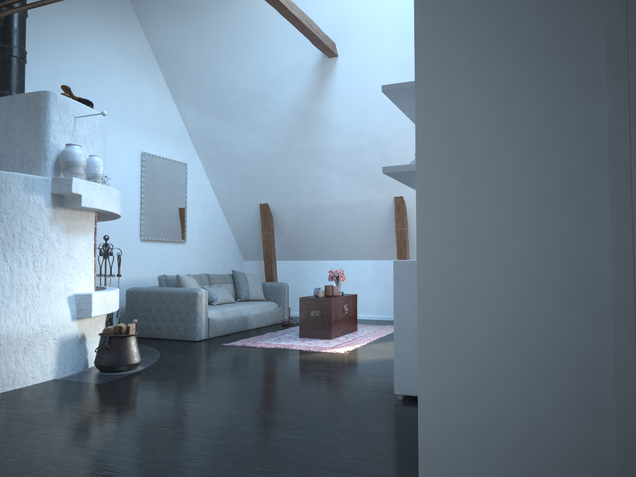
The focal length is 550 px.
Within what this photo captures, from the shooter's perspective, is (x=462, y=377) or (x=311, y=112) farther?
(x=311, y=112)

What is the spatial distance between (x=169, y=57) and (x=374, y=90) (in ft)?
9.60

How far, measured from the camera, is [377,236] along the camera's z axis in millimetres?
8552

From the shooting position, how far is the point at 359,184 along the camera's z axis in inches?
317

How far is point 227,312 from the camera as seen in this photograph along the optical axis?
7.08m

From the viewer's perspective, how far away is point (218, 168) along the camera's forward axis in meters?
8.65

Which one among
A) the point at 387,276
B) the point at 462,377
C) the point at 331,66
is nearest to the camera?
the point at 462,377

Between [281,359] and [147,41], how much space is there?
498cm

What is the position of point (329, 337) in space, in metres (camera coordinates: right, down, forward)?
(0.14, 1.17, 6.52)

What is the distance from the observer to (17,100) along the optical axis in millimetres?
4559

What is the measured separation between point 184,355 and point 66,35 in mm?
3932

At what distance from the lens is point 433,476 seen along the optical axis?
5.01 feet

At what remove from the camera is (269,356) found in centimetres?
533

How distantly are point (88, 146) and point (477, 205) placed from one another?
4.37m

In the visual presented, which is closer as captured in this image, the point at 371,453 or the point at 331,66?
the point at 371,453

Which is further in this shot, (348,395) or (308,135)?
(308,135)

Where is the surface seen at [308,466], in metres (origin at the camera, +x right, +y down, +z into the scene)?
(-0.04, 1.01, 2.45)

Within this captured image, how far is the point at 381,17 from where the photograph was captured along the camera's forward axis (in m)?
6.44

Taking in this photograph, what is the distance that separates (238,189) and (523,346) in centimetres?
787

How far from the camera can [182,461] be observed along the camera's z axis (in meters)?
2.50

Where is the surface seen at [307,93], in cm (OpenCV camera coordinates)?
(-15, -194, 736)

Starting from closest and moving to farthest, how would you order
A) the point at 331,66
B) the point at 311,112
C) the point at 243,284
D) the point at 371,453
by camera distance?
1. the point at 371,453
2. the point at 331,66
3. the point at 311,112
4. the point at 243,284

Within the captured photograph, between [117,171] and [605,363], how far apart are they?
6839 mm
